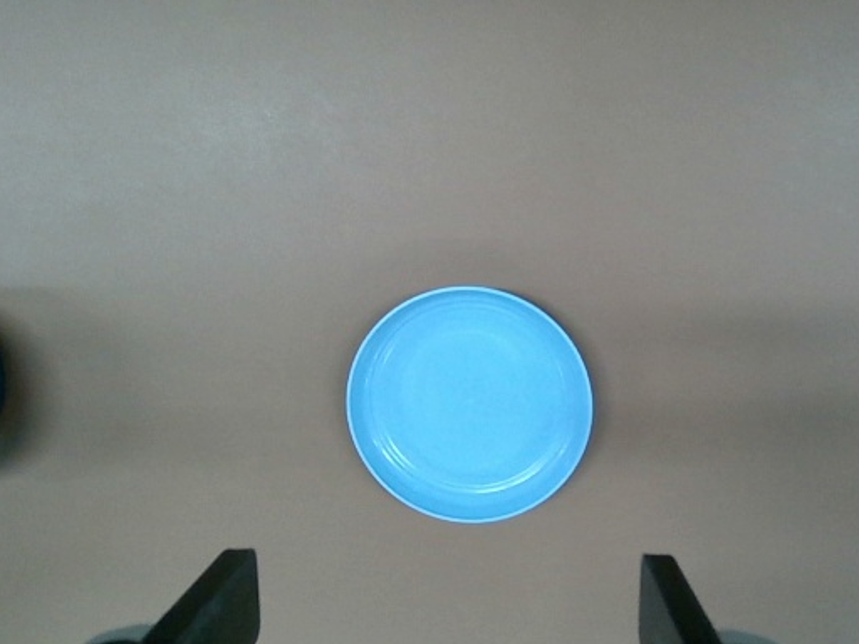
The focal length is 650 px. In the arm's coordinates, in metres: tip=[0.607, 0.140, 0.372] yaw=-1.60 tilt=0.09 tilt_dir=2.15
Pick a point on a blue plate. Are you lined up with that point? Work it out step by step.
Blue plate: at (468, 386)
Going straight down, the gripper lands at: (512, 328)
Gap right in the image ≈ -0.037 m
Gap up in the image ≈ -0.050 m
Image right, in the arm's axes = (cos(yaw), sin(yaw)) = (cos(-1.60), sin(-1.60)) = (-0.029, -1.000)
Image up, in the arm's axes = (-sin(yaw), cos(yaw)) = (1.000, -0.029)
Move = gap right × image right + gap up × image up = -0.037 × (-0.029, -1.000) + (-0.050) × (1.000, -0.029) = (-0.049, 0.038) m
Target = tip + move = (0.607, 0.140) + (-0.049, 0.038) = (0.558, 0.178) m
Distance to move = √((-0.049)² + 0.038²) = 0.062 m
Lined up (within 0.02 m)? 0.062 ≥ 0.02, so no
